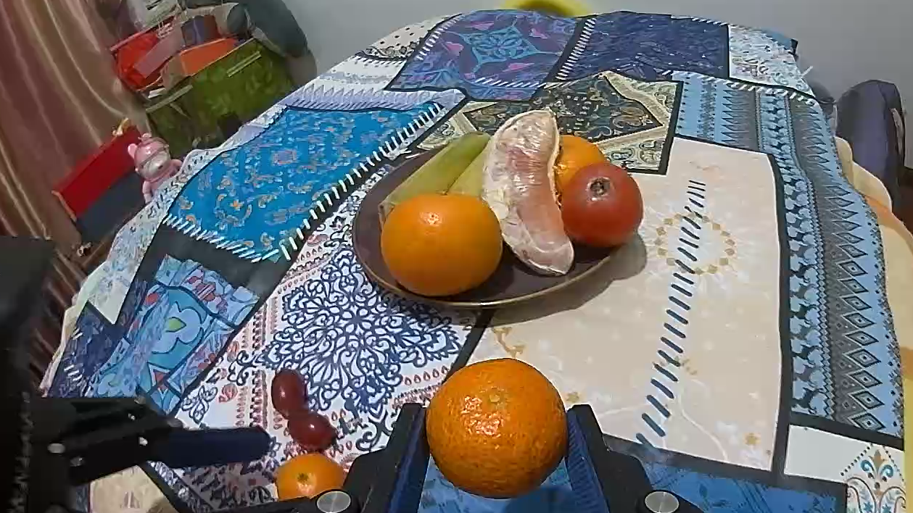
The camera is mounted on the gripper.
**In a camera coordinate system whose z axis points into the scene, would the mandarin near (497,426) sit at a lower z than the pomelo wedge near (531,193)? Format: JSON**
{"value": "yes"}

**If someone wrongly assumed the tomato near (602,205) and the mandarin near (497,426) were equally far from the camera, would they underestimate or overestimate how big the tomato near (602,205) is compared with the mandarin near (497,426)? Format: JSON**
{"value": "underestimate"}

